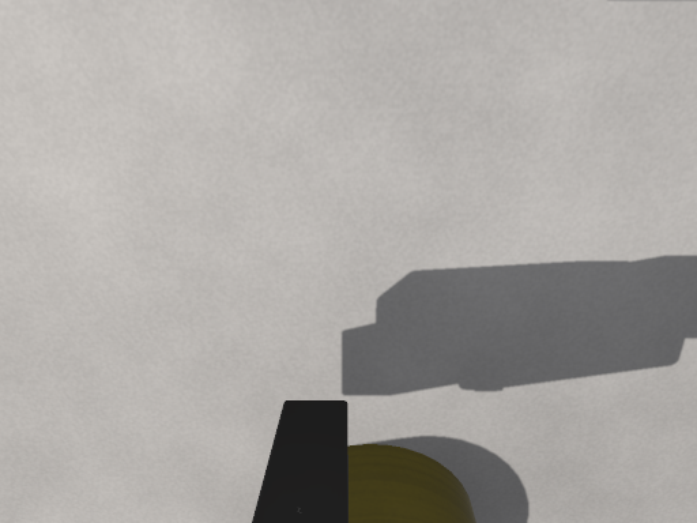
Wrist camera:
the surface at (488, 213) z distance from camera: 3.4 in.
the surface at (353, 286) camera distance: 3.6 in.
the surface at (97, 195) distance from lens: 3.3 in.
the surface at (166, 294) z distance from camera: 3.6 in.
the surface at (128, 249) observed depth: 3.5 in.
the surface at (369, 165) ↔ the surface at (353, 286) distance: 0.8 in.
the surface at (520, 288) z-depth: 3.6 in.
